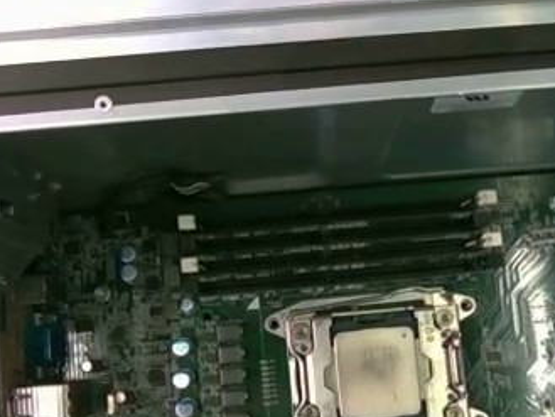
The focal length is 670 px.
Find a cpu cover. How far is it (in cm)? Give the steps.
Position in the image: (290, 353)
Endpoints: (290, 383), (463, 364)
Size in the image = sqrt((463 - 290)^2 + (383 - 364)^2) = 174 px
Actual size ≈ 8.3 cm
Distance = focal length * actual size / size in the image = 670 * 8.3 / 174 = 32.0 cm
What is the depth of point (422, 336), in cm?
32.1
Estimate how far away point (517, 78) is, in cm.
18.6
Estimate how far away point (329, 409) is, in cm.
31.5
